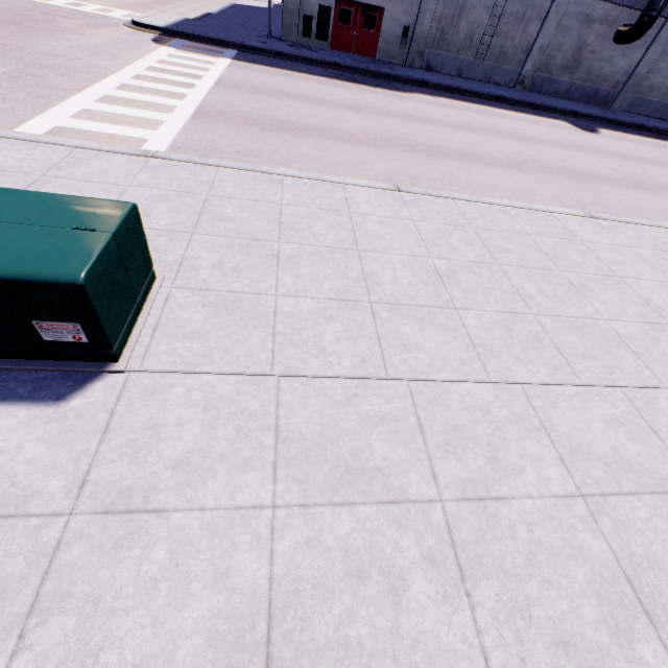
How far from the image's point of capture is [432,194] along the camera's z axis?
741cm

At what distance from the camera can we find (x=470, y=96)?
19.2m

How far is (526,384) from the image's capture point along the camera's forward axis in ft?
13.0

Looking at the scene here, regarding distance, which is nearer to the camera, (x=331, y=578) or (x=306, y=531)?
(x=331, y=578)

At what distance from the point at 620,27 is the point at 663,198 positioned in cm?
1939

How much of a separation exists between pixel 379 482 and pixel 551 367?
2839 millimetres

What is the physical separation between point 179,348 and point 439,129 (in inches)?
528

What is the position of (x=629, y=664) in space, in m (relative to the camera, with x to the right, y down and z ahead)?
(2.04, 2.28, 2.30)

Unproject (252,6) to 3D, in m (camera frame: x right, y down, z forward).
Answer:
(-8.03, -32.05, 32.72)

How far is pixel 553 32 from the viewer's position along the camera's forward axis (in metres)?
21.2

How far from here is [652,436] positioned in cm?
374

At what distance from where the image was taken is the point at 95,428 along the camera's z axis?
279 centimetres

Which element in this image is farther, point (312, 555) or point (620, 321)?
point (620, 321)

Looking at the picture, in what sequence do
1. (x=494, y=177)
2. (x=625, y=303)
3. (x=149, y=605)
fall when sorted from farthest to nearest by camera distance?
1. (x=494, y=177)
2. (x=625, y=303)
3. (x=149, y=605)

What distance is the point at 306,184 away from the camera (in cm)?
673

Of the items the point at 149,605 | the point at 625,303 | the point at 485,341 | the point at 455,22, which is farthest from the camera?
the point at 455,22

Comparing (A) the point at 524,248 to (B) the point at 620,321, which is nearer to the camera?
(B) the point at 620,321

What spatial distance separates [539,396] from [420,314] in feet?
5.52

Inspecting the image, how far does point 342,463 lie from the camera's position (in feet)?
9.61

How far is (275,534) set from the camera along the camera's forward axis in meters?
2.48

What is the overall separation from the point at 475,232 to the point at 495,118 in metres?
13.6

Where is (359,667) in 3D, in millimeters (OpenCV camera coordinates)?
(158, 2063, 2066)

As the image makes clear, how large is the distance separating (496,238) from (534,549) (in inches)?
214
